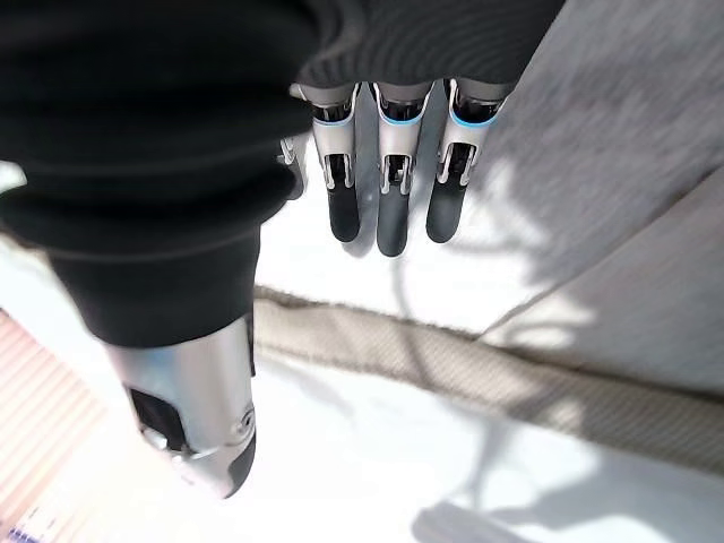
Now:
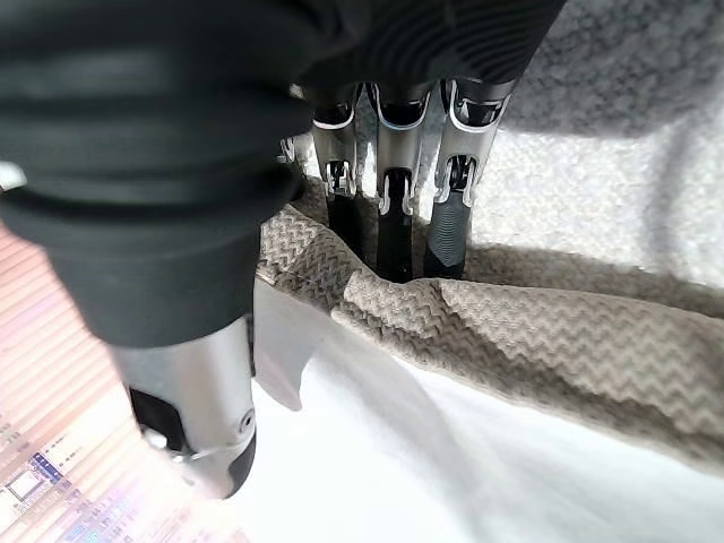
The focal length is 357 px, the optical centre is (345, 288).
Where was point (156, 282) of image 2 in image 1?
on the gripper
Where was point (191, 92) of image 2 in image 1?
on the gripper
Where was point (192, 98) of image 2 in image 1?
on the gripper
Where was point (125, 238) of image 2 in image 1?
on the gripper
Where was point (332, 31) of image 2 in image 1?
on the gripper
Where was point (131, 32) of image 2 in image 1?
on the gripper
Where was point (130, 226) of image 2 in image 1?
on the gripper
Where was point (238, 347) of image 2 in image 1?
on the gripper
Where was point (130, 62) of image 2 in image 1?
on the gripper
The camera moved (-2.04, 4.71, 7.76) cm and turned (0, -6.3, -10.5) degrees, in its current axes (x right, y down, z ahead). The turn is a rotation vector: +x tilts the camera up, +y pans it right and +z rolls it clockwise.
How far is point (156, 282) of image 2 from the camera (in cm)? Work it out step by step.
In image 1: it moves with the camera, so can't triangulate
Estimated depth ≈ 5.8 cm
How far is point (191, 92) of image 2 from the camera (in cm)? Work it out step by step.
In image 1: it moves with the camera, so can't triangulate
Estimated depth ≈ 4.5 cm
